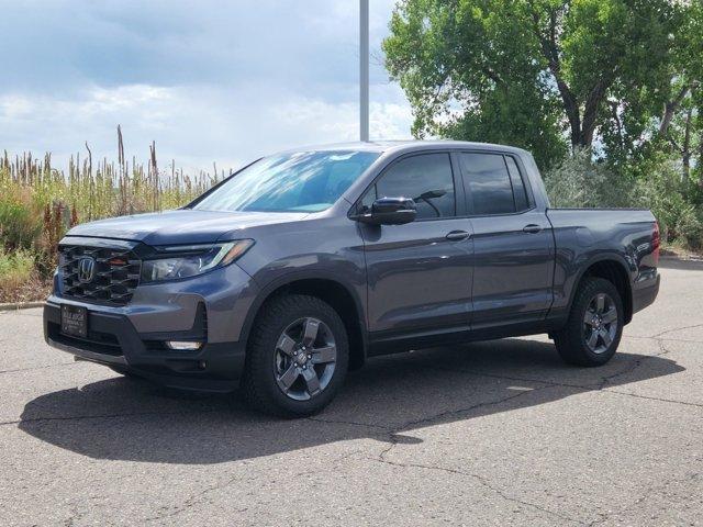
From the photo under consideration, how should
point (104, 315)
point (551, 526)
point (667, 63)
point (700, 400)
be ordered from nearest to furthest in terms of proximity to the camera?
point (551, 526)
point (104, 315)
point (700, 400)
point (667, 63)

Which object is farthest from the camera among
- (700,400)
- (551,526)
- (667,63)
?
(667,63)

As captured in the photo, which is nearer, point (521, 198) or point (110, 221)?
point (110, 221)

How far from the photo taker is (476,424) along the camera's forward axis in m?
6.30

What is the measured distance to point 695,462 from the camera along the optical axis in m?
5.46

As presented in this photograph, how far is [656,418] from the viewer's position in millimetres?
6520

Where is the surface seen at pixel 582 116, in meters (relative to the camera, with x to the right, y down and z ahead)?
(8.01, -5.08, 34.00)

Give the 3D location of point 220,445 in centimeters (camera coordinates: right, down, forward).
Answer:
(-76, 105, 568)

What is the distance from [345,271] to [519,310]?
1.91 meters

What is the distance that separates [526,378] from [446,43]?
26019 mm

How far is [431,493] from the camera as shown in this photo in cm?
480

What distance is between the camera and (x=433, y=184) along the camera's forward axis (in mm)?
7324

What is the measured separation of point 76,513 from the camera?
4.47 metres

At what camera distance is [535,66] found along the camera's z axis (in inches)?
1282

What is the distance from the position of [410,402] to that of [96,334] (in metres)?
2.25

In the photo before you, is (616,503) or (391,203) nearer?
(616,503)

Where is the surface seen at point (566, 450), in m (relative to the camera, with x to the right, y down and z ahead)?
(1.23, 1.08, 5.64)

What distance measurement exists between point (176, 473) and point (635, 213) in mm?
5462

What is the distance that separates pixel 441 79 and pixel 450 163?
27036mm

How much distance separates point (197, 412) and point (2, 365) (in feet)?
9.21

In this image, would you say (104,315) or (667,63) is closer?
(104,315)

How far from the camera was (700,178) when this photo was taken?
1298 inches

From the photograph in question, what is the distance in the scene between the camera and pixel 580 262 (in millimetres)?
8234
